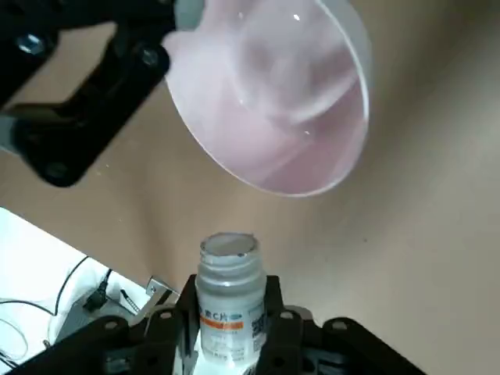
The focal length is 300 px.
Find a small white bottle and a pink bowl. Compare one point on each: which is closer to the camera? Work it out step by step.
Small white bottle: pixel (231, 279), depth ≈ 12.0 cm
Pink bowl: pixel (268, 80), depth ≈ 20.1 cm
Compare the depths: 12.0 < 20.1
Closer to the camera: small white bottle
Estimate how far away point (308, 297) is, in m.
0.495
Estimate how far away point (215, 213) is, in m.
0.483
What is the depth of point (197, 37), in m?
0.178
